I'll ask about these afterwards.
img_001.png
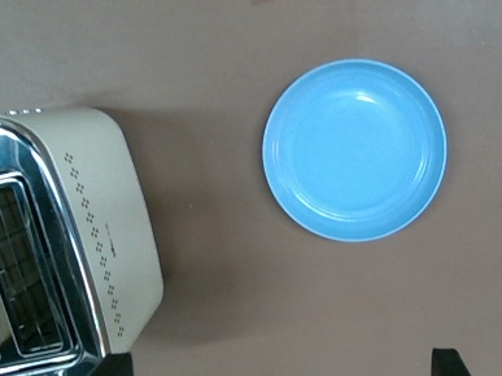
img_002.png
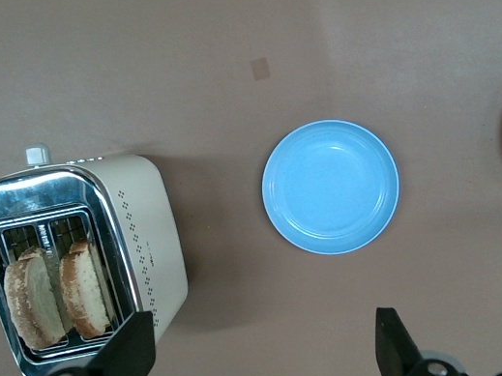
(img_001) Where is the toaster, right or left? left
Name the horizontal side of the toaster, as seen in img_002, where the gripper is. right
